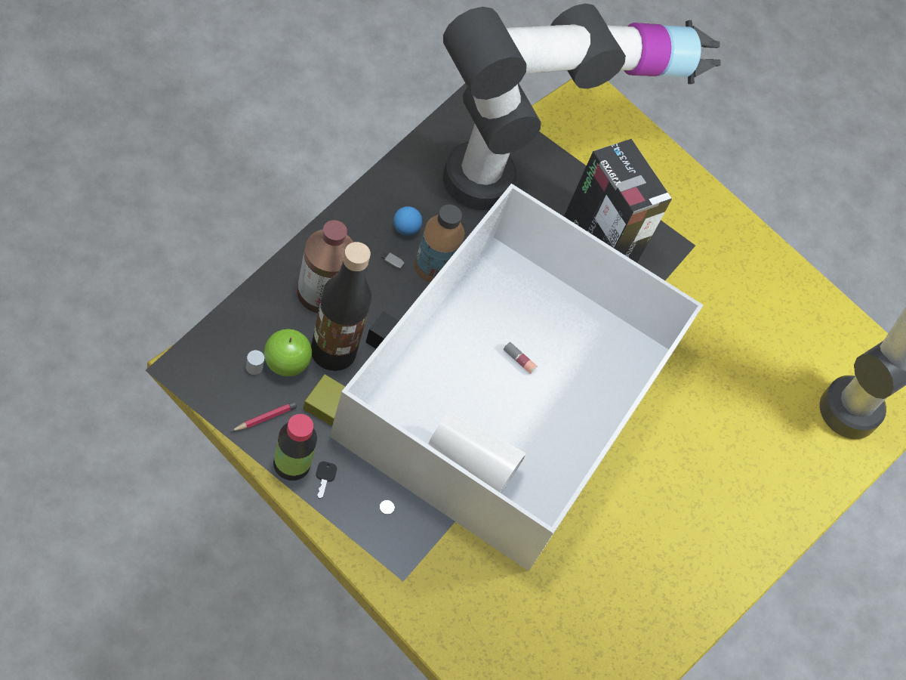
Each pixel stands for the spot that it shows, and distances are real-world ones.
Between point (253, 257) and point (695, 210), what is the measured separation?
1198 mm

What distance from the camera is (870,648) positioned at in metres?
2.863

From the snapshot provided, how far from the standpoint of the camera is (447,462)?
1.708m

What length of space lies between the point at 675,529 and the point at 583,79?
0.610 meters

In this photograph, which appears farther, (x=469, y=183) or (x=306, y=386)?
(x=469, y=183)

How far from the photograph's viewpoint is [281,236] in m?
3.085

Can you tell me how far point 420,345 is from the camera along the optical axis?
6.297ft

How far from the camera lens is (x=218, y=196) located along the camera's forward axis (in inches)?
122.27

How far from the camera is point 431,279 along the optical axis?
77.54 inches

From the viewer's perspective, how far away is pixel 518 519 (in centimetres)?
171.1

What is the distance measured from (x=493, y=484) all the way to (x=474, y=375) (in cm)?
18.4

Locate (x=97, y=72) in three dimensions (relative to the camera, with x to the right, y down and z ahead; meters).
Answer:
(-0.784, -0.591, 3.211)

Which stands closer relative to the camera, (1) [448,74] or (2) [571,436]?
(2) [571,436]

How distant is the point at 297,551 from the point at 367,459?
0.970 m

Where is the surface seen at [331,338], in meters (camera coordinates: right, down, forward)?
(-0.151, -0.002, 1.811)

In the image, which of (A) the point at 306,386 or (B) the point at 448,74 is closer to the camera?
(A) the point at 306,386

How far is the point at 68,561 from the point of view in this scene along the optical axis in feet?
8.663
